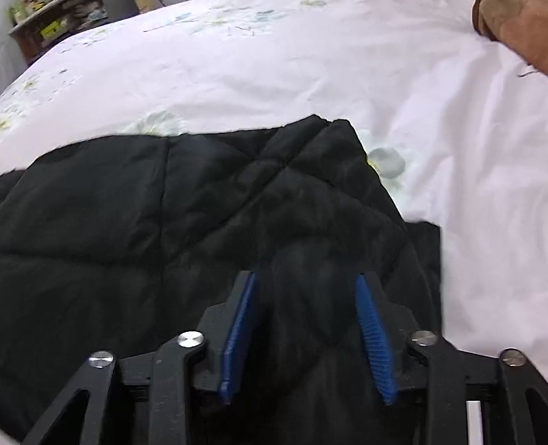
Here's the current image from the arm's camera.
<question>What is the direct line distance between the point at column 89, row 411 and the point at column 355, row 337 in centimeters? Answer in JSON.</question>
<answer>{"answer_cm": 11.1}</answer>
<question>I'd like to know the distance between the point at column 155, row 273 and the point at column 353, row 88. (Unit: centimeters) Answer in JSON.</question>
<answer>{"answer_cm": 32.9}</answer>
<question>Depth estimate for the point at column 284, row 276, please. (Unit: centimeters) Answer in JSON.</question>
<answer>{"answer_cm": 14.4}</answer>
